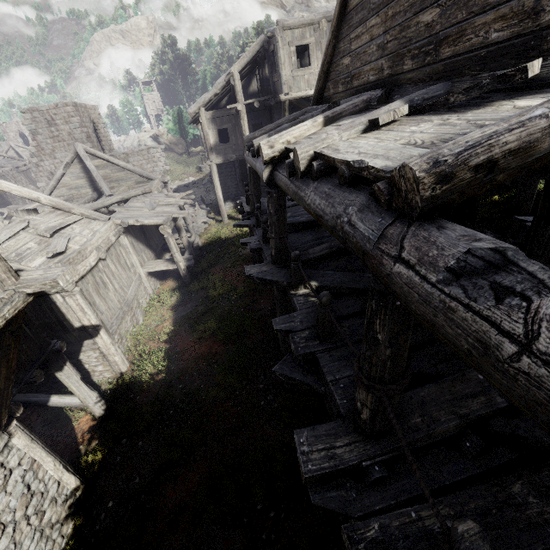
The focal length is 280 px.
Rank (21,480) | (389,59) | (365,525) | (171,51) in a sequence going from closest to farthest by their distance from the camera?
(365,525), (389,59), (21,480), (171,51)

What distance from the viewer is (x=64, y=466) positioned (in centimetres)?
651

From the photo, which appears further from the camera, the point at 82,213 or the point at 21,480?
the point at 82,213

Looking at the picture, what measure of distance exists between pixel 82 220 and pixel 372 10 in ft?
42.0

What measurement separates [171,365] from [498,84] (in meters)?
10.2

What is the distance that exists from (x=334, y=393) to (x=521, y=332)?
272 cm

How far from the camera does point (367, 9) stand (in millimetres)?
5367

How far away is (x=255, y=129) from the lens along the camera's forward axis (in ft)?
76.1

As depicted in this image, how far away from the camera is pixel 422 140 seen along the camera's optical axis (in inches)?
104

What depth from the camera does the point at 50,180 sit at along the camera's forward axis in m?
26.1

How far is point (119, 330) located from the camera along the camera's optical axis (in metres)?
11.5

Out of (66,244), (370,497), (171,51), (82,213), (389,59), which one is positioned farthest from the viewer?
(171,51)

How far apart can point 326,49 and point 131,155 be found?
2608 cm

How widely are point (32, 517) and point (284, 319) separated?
6.56 meters

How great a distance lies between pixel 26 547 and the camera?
17.4 feet

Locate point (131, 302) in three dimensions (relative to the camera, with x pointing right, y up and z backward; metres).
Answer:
(-6.65, -1.25, -12.70)

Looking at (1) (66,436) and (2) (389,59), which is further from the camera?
(1) (66,436)

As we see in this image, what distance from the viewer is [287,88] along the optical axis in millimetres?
14258

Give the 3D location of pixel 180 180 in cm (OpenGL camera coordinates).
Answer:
(-1189, 1189, -3475)

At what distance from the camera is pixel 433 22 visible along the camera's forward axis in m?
3.95

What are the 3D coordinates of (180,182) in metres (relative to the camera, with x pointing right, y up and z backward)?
(-10.95, 10.75, -32.00)

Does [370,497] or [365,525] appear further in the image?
[370,497]

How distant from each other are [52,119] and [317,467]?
3296 cm
